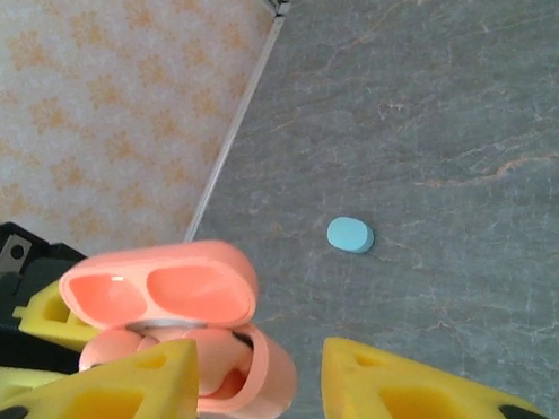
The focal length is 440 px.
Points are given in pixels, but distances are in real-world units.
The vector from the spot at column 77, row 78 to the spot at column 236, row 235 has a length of 0.349 m.
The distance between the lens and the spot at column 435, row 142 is 0.553 m.
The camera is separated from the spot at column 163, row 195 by 0.823 m.
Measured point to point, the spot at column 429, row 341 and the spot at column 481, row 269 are 0.096 m apart.
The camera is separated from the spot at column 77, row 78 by 0.658 m.
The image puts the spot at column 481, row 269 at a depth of 0.480 m.
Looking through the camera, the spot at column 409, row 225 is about 0.544 m away.
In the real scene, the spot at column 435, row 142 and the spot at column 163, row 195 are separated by 0.496 m, point to point.
